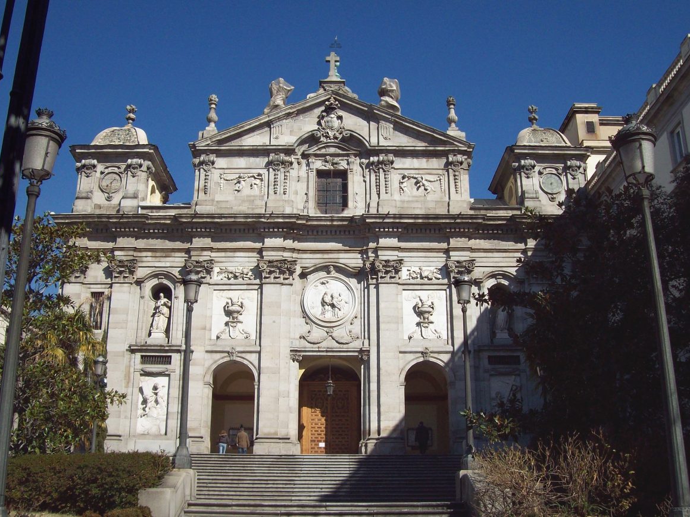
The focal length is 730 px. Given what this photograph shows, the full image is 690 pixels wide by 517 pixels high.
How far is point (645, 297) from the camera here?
1933 centimetres

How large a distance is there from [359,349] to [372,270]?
3.47 meters

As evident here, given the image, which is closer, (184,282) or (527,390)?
(184,282)

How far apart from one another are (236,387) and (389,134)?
533 inches

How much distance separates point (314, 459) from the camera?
26.5 meters

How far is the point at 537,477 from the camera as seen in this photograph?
16.5 meters

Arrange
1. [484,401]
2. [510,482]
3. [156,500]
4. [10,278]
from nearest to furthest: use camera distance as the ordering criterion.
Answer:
[510,482] < [156,500] < [10,278] < [484,401]

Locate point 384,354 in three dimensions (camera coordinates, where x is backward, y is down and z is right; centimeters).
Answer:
(-3024, 397, 165)

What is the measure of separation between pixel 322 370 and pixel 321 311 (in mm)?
3115

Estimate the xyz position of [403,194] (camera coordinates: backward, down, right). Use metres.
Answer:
(-32.73, -2.86, 2.61)

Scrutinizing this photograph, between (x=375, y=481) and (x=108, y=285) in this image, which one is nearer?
(x=375, y=481)

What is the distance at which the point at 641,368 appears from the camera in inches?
740

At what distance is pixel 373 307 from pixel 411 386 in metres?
4.87

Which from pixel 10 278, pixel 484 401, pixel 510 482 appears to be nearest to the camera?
pixel 510 482

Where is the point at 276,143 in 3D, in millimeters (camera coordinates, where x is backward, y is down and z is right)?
(-33332, -5248, -3127)

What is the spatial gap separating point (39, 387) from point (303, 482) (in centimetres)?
902

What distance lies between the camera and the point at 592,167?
134 ft

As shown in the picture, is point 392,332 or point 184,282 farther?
point 392,332

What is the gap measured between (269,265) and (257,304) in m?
1.78

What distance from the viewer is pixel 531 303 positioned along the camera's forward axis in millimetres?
20660

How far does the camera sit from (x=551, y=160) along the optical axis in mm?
33785

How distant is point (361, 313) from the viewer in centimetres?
3119

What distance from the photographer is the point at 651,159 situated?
1257cm
